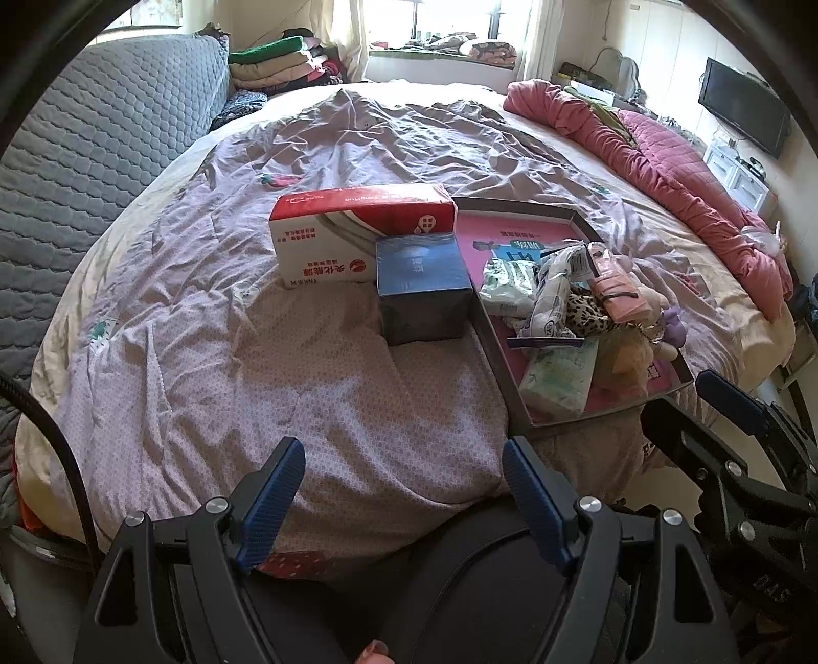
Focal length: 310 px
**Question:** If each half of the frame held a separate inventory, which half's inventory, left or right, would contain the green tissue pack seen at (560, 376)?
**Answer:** Right

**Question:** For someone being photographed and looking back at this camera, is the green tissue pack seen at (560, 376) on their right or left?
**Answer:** Left

